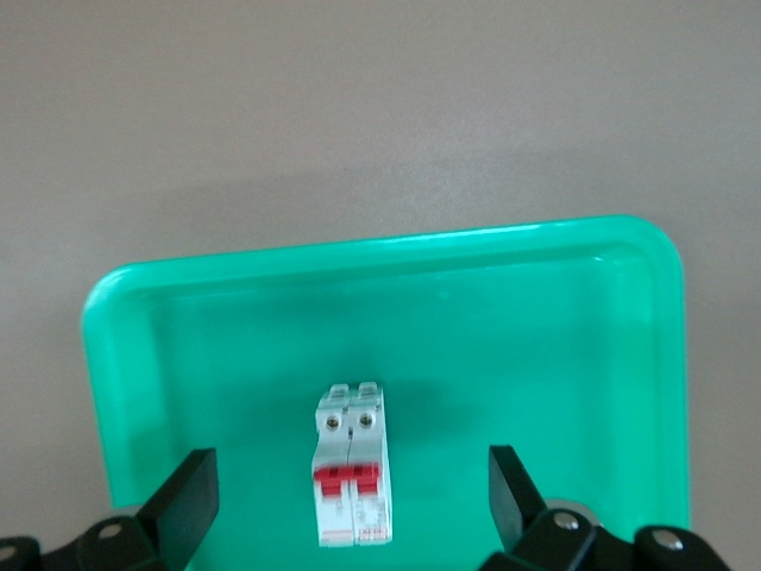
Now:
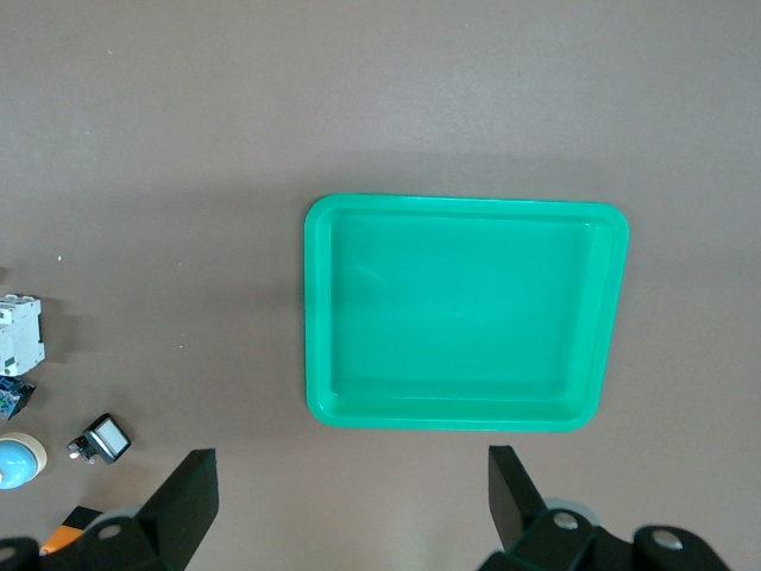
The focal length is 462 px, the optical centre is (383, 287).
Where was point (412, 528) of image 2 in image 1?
out of view
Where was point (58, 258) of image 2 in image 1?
out of view
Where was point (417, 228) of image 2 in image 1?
[298, 307]
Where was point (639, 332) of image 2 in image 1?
[736, 440]
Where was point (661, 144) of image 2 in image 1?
[703, 100]
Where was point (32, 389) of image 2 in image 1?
out of view
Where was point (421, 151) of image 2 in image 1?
[281, 174]
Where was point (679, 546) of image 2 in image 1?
on the gripper
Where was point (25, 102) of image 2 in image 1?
out of view
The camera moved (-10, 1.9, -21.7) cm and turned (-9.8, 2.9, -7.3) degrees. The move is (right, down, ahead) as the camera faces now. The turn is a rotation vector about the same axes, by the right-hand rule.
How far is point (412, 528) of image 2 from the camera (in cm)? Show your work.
Same point in image 1: out of view, so can't triangulate
Depth ≈ 59.9 cm
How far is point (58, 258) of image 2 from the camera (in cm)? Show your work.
Same point in image 1: out of view, so can't triangulate
Depth ≈ 49.6 cm
